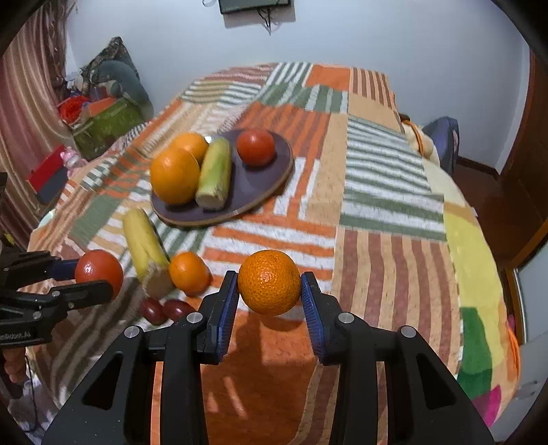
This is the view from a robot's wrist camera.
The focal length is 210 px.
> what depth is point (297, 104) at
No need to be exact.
15 in
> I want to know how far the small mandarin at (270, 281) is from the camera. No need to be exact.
4 in
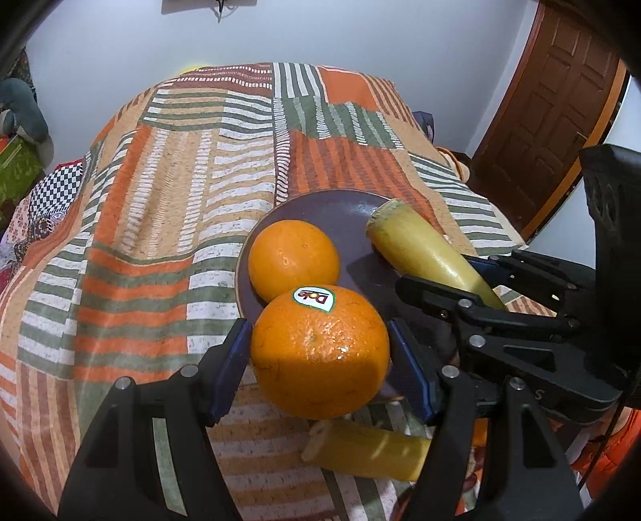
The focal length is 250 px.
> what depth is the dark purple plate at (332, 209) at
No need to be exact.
9 in
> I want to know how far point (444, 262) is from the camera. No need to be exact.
5 in
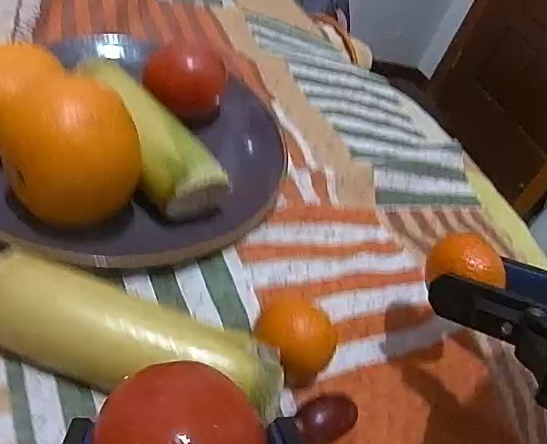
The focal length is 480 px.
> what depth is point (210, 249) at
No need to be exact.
8 in
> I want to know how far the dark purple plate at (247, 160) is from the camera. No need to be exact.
11 in
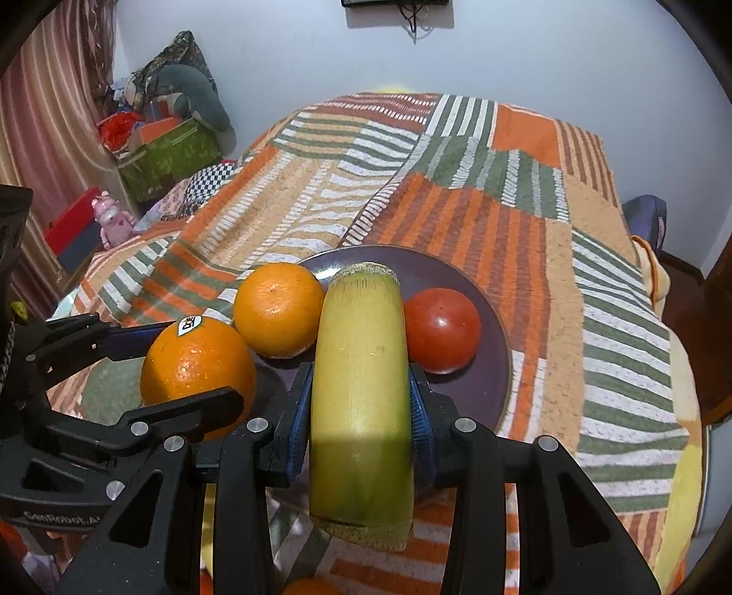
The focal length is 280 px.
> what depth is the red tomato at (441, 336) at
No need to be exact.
6 in
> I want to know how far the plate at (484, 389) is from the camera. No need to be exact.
6 in
